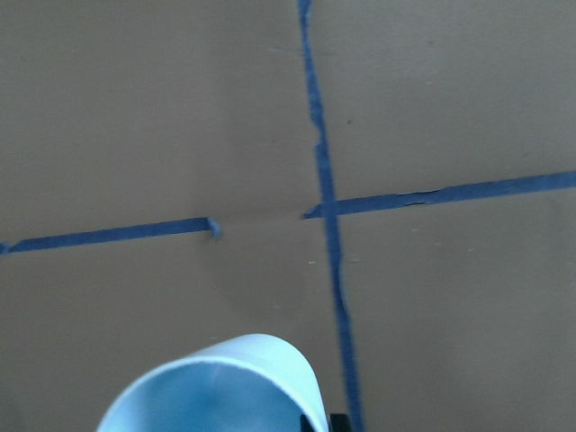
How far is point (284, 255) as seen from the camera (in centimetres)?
29.2

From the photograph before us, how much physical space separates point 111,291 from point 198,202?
99 millimetres

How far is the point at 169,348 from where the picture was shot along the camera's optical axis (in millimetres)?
311

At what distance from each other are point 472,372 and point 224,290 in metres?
0.173

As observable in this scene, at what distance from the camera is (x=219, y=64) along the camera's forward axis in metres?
0.304

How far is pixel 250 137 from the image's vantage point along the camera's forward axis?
0.979ft

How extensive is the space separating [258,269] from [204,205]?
0.062 metres

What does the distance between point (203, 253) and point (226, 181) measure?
0.055 meters

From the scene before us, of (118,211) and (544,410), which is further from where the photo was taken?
(118,211)

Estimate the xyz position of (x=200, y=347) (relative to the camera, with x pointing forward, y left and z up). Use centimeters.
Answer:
(30.5, 6.5, -9.8)

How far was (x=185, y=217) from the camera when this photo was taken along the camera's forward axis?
1.013 feet

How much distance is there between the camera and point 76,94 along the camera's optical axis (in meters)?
0.330

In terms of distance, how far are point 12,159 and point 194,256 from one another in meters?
0.181

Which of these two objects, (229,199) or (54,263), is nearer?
(229,199)

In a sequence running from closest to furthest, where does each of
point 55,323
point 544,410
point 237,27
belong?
point 544,410
point 237,27
point 55,323

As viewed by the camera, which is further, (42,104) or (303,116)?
(42,104)

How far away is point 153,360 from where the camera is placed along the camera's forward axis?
314 millimetres

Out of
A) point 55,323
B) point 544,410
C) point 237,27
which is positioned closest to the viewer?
point 544,410

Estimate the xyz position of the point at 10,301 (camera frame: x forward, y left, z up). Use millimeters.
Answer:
(342, 230, -71)

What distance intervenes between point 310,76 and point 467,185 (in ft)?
0.422

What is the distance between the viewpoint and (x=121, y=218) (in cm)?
32.1

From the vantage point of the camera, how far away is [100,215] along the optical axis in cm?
32.5

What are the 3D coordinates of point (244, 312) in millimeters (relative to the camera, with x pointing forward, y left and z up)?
(298, 32, -70)
